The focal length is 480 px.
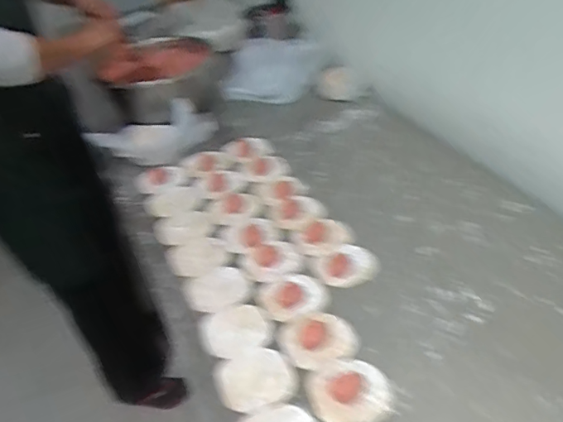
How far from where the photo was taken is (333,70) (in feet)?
3.526

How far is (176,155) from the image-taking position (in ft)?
3.246

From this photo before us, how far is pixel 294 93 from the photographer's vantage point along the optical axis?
3.773 ft

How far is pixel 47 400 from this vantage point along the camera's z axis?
5.779ft

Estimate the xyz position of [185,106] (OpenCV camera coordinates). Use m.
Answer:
(-0.210, -0.228, 1.035)

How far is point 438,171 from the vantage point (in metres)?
0.809

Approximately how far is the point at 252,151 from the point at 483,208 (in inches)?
17.64

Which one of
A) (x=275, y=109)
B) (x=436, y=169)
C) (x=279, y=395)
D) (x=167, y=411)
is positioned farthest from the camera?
(x=167, y=411)

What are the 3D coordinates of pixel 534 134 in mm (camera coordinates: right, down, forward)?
(417, -126, 783)

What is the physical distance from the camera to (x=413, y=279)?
0.667 meters

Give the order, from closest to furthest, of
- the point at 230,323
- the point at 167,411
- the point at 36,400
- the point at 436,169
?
the point at 230,323 → the point at 436,169 → the point at 167,411 → the point at 36,400

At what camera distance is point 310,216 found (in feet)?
2.590

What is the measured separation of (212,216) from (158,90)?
14.96 inches

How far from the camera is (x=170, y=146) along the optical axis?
104.2 centimetres

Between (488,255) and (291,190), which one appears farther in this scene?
(291,190)

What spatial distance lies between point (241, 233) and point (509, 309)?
0.406 m

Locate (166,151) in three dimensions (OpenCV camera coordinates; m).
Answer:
(-0.254, -0.133, 1.054)

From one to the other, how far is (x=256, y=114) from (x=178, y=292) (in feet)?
1.709

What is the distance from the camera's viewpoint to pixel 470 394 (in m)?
0.540

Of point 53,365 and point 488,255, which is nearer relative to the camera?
point 488,255

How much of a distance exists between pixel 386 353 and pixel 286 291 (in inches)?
6.35

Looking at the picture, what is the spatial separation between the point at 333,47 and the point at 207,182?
1.515ft

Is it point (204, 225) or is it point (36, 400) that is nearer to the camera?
point (204, 225)
